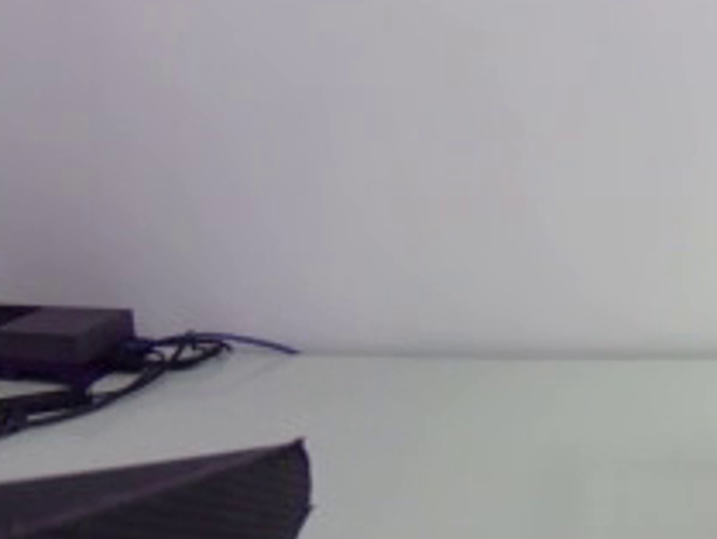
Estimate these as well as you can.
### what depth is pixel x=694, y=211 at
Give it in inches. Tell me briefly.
That's 28.1 in.

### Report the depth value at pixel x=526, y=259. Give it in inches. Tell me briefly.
Maybe 30.4 in.

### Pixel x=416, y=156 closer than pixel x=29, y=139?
Yep.

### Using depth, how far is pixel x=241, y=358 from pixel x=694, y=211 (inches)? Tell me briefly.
I'd say 20.0 in.

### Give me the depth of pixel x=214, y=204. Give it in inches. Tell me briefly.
I'd say 33.8 in.

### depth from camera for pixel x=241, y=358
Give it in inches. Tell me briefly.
It's 33.8 in away.

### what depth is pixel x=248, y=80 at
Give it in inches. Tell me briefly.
Pixel x=248, y=80 sits about 32.1 in away.

